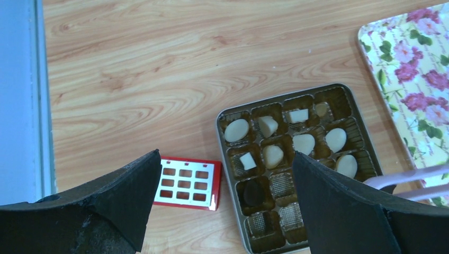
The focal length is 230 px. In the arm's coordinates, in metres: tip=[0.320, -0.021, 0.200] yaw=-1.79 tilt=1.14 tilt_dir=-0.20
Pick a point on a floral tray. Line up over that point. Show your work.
Floral tray: pixel (404, 39)
Where the gripper would land: (232, 170)
Offset right in the image ≈ 0.274 m
Offset up in the image ≈ 0.211 m
Image right, in the arm's axes = (cos(yaw), sin(yaw)) = (cos(-1.79), sin(-1.79)) = (-0.217, -0.976)
Image up, in the arm's axes = (-sin(yaw), cos(yaw)) = (0.976, -0.217)
Move = offset right · image right + offset up · image up = 0.274 · (-0.217, -0.976) + 0.211 · (0.976, -0.217) = (0.146, -0.313) m
Goal = tip + move = (0.320, -0.021) + (0.146, -0.313) = (0.466, -0.334) m
Distance to move = √(0.146² + (-0.313)²) = 0.345 m
Lined up to begin with (within 0.02 m)? 0.345 ≥ 0.02, so no
